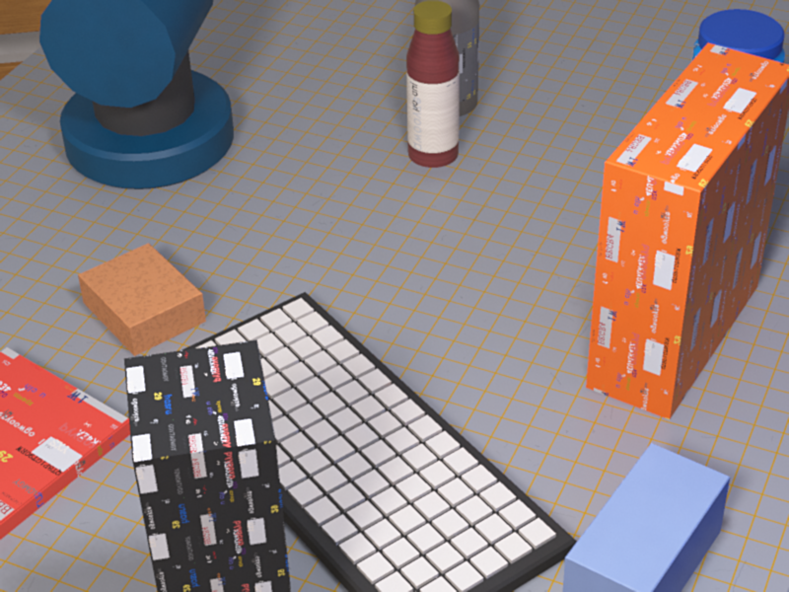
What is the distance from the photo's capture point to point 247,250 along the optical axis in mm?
1177

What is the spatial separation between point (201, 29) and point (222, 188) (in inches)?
10.27

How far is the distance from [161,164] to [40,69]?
23.4 cm

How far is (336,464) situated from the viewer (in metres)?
0.98

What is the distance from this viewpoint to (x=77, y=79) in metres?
1.19

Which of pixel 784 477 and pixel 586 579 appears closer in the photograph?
pixel 586 579

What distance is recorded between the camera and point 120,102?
3.927ft

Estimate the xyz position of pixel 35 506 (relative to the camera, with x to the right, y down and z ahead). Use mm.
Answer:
(-230, 135, 972)

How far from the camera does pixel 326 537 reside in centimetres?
93.4

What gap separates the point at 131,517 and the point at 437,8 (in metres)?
0.47

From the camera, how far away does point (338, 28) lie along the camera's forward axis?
143.3 cm

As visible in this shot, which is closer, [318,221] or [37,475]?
[37,475]

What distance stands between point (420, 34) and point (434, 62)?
0.03 meters

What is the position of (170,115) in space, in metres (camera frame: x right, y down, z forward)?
(-0.183, -0.147, 1.237)

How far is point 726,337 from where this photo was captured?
1.09m

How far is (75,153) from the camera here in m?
1.24

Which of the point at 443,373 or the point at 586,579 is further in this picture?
the point at 443,373
